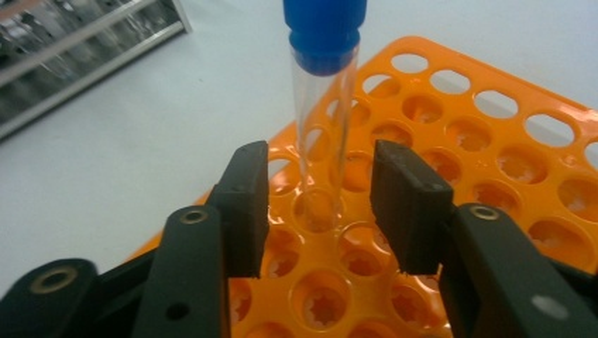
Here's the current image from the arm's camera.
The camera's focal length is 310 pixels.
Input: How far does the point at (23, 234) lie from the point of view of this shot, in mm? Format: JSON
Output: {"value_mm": 182}
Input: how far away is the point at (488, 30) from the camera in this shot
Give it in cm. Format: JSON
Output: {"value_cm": 23}
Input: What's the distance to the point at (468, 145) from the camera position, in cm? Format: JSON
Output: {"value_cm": 13}
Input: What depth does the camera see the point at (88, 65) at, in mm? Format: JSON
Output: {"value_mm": 239}
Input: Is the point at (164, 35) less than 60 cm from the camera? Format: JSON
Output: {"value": true}
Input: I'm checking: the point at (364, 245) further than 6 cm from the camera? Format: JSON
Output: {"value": true}
